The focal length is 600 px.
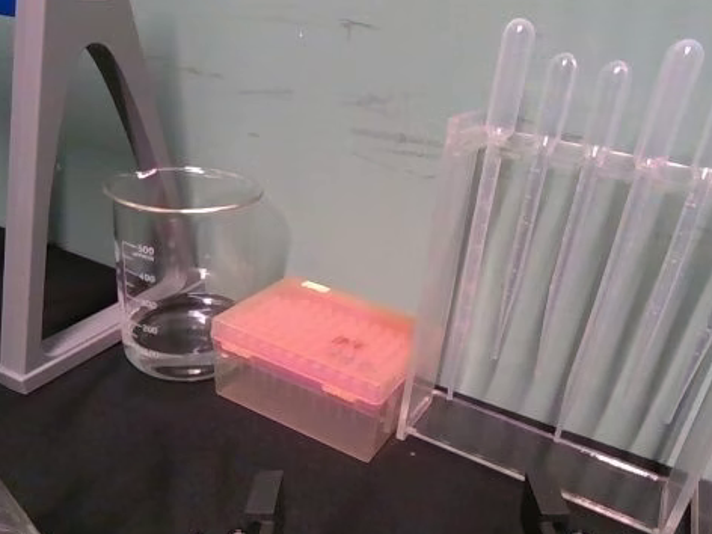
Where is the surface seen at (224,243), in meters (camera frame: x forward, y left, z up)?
(0.359, 0.079, 0.014)

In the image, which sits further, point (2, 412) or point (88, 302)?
point (88, 302)

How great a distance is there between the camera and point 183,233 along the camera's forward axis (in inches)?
13.59

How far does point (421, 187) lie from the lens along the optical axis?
1.214ft

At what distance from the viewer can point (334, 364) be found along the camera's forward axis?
329mm

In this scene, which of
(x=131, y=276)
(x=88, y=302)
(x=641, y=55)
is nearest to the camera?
(x=641, y=55)

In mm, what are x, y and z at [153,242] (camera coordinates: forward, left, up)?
(346, 116, 14)

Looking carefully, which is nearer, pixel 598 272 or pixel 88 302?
pixel 598 272

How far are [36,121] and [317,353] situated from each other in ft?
0.64

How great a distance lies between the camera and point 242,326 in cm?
35.5

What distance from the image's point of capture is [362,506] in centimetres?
30.4

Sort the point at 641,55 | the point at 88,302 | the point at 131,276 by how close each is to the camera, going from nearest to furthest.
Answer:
1. the point at 641,55
2. the point at 131,276
3. the point at 88,302

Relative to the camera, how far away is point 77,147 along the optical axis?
0.50 m

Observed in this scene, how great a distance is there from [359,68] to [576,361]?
220mm

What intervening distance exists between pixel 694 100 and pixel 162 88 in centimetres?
34.5

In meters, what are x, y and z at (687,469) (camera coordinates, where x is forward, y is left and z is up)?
(0.302, -0.176, -0.108)

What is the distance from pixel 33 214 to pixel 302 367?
0.564ft

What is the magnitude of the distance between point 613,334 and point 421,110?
0.566 ft

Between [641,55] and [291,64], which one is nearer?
[641,55]

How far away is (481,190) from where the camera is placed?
34.1 centimetres

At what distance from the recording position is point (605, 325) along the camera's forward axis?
0.34 m

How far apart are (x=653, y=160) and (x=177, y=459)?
0.29 meters

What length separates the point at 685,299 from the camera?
1.023ft
